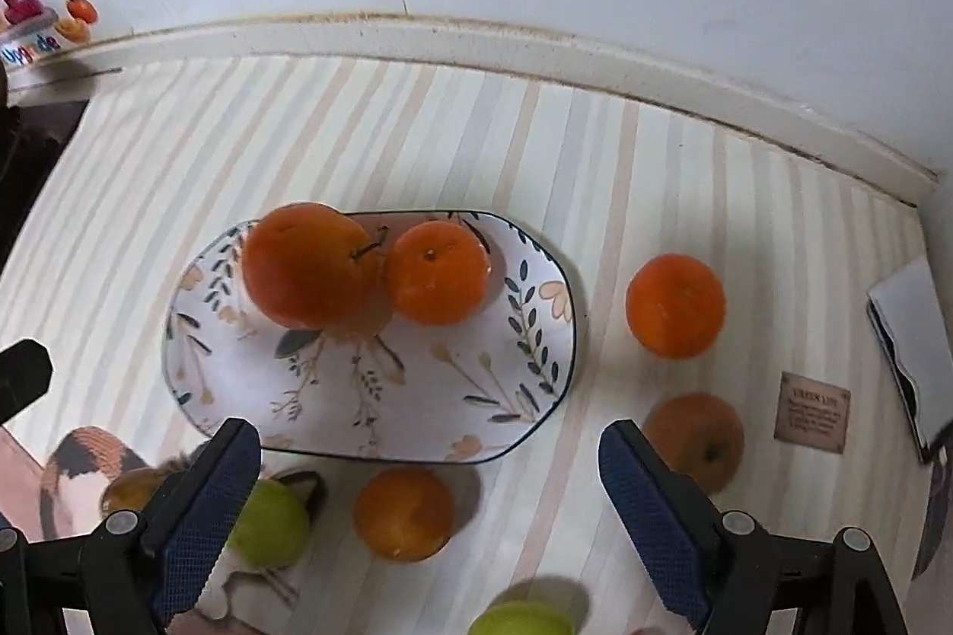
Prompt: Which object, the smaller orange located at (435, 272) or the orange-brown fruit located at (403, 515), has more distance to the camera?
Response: smaller orange

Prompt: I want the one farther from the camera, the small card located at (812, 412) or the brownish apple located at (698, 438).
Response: small card

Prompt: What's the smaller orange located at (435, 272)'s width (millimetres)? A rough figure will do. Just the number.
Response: 60

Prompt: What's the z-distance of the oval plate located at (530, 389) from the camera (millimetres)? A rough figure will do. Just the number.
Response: 266

